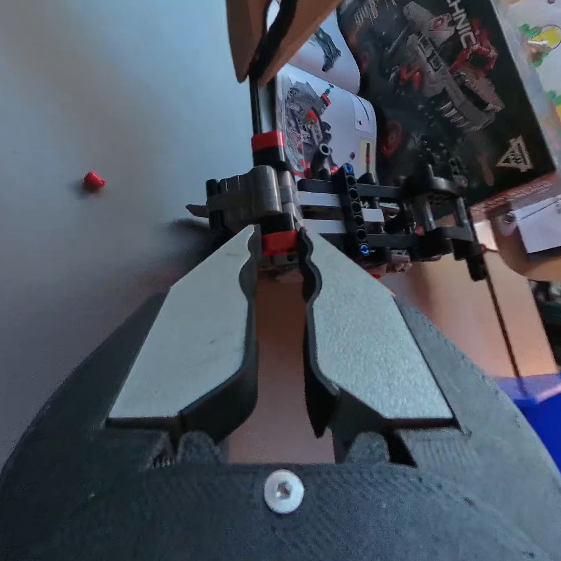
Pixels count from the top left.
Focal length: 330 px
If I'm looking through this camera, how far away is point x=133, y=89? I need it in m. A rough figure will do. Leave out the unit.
0.20
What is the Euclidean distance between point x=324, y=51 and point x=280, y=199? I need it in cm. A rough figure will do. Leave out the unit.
27
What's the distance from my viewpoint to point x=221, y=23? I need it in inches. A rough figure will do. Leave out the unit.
10
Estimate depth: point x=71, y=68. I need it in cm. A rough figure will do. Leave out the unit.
18
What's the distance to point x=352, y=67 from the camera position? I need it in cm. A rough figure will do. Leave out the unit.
35
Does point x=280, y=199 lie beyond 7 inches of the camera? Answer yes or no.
No.
